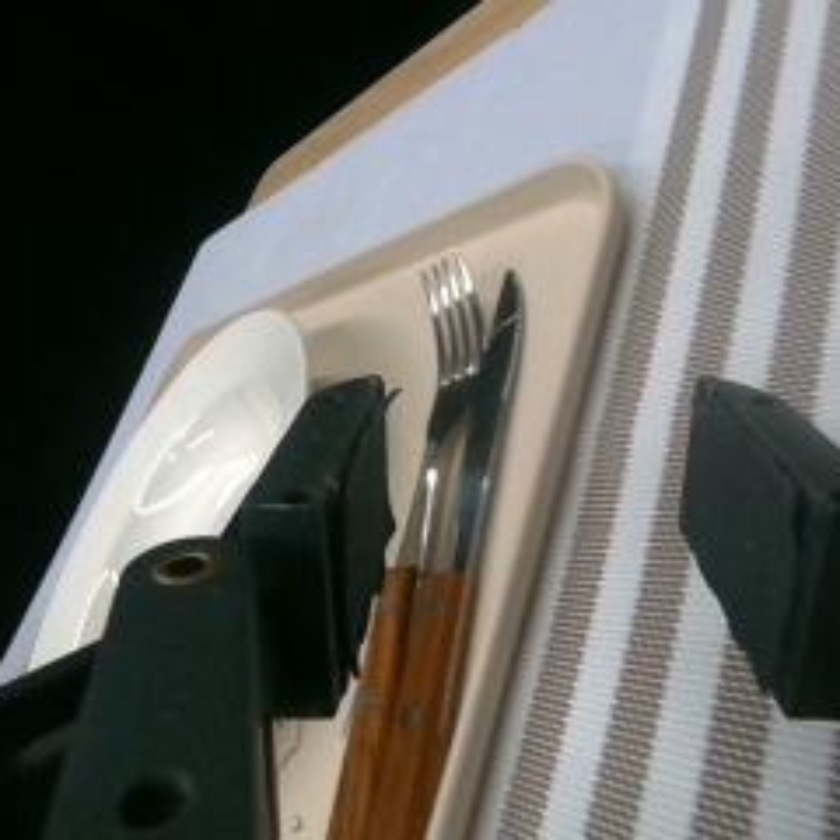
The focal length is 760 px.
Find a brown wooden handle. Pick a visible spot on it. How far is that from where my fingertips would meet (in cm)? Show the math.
Where the fingertips would meet: at (538, 464), depth ≈ 11.2 cm
Brown wooden handle: at (421, 733), depth ≈ 17.5 cm
Forward = object depth - fingertip depth = 17.5 - 11.2 = 6.3 cm
Right of the fingertips ≈ -2.2 cm
Down from the fingertips ≈ 6.6 cm
Distance = sqrt(forward^2 + right^2 + down^2) = sqrt(6.3^2 + (-2.2)^2 + 6.6^2) = 9.4 cm
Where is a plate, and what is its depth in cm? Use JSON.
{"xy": [215, 428], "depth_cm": 34.2}
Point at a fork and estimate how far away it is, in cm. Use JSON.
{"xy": [456, 313], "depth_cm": 25.8}
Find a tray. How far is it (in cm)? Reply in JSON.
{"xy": [544, 229], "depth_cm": 24.7}
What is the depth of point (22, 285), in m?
1.068
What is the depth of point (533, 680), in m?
0.173
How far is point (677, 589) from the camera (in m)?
0.156
